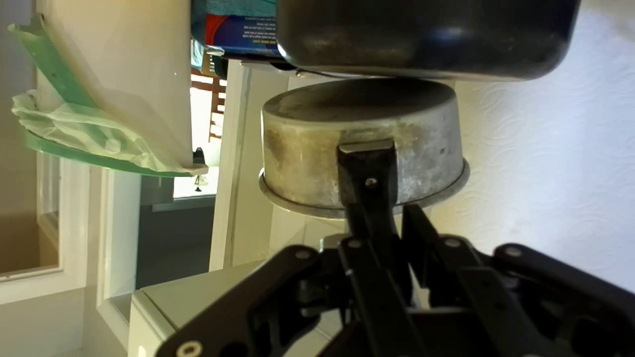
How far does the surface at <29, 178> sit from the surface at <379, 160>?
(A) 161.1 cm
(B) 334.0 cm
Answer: (B) 334.0 cm
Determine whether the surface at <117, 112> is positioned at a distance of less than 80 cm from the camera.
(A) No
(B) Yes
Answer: (B) Yes
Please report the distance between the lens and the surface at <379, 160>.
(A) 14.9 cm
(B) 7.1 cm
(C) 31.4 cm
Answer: (A) 14.9 cm
